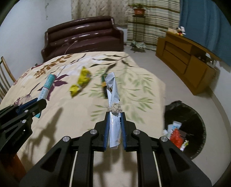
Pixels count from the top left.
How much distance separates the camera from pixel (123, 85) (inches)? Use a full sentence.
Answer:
The range from the camera to pixel (123, 85) is 9.2 inches.
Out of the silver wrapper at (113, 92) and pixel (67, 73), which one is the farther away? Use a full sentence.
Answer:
Seen from the camera, of the silver wrapper at (113, 92) and pixel (67, 73) the further one is pixel (67, 73).
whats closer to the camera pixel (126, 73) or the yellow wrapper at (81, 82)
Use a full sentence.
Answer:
When pixel (126, 73) and the yellow wrapper at (81, 82) are compared by distance to the camera, the closer is the yellow wrapper at (81, 82).
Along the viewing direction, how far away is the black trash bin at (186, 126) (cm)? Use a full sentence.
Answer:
The black trash bin at (186, 126) is at a depth of 29.0 centimetres.
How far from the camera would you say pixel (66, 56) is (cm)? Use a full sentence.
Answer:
The camera sees pixel (66, 56) at a depth of 47.2 centimetres.
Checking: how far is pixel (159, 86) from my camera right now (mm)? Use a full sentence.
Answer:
The depth of pixel (159, 86) is 240 millimetres.
